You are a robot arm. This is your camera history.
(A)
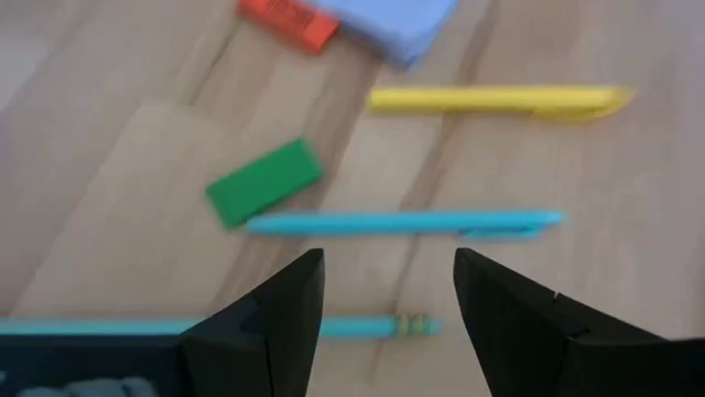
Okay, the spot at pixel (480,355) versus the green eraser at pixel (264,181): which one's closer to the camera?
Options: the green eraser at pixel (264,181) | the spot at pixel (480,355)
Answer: the spot at pixel (480,355)
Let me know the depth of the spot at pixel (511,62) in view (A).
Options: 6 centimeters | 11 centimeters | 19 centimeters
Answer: 19 centimeters
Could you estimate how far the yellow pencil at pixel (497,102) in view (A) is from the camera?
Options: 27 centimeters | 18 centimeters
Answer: 18 centimeters
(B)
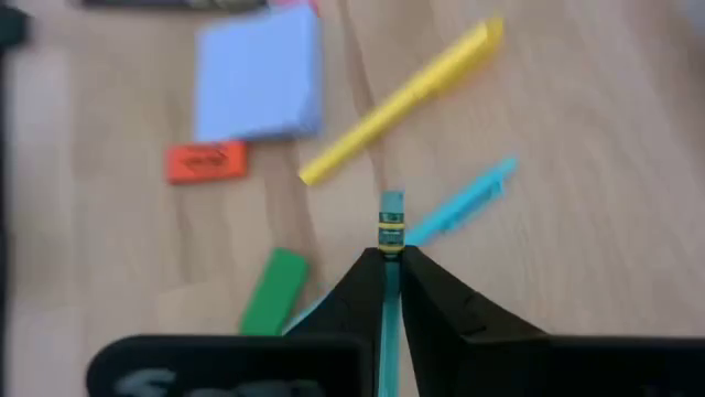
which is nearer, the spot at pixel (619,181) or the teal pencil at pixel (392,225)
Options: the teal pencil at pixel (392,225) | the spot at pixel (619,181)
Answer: the teal pencil at pixel (392,225)
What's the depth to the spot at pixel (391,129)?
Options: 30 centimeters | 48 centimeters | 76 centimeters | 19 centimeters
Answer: 19 centimeters
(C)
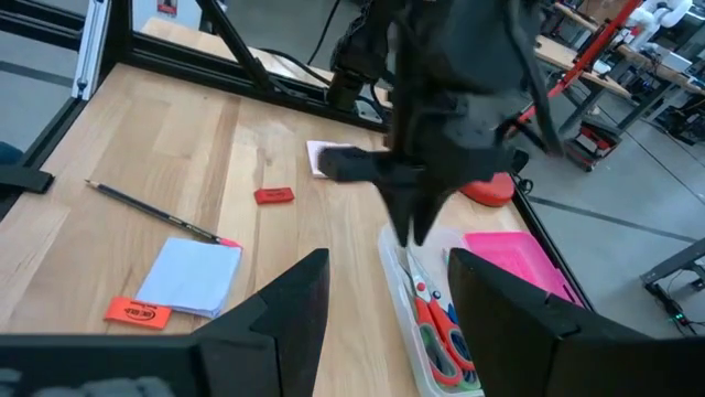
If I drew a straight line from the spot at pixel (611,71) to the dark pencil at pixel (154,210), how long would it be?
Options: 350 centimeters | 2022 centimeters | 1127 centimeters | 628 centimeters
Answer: 350 centimeters
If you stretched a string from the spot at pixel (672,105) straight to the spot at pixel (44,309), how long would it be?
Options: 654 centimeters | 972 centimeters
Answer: 654 centimeters
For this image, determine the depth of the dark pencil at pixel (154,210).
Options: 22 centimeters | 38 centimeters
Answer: 38 centimeters
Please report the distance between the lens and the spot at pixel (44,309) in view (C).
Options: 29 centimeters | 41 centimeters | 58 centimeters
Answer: 29 centimeters
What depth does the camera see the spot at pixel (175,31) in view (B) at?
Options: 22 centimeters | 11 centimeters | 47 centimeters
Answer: 22 centimeters
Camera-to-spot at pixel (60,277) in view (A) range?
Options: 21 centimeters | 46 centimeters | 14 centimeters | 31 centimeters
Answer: 14 centimeters
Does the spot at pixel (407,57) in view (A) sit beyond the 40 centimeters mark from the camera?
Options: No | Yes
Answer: No
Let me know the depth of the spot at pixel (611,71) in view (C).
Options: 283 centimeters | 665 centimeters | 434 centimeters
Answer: 283 centimeters
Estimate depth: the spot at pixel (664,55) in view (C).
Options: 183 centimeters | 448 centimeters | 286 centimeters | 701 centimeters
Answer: 286 centimeters
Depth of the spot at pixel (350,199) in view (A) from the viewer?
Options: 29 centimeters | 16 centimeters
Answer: 16 centimeters
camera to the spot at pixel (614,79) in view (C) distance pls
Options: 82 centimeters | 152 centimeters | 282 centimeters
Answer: 282 centimeters
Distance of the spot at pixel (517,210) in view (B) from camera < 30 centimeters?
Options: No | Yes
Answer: Yes
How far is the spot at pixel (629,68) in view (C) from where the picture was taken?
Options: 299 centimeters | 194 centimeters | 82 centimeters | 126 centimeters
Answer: 299 centimeters
